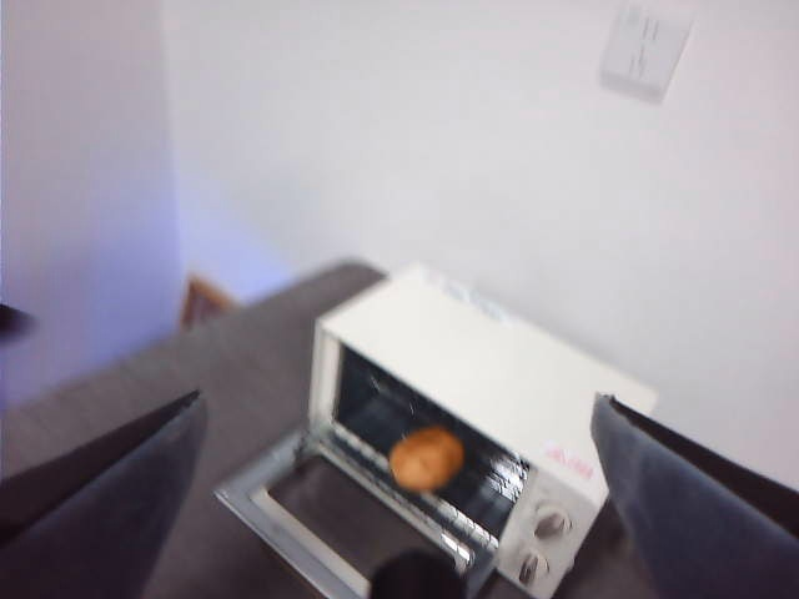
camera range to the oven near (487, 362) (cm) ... 65
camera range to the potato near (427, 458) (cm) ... 61
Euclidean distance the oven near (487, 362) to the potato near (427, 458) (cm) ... 13
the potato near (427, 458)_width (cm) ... 8
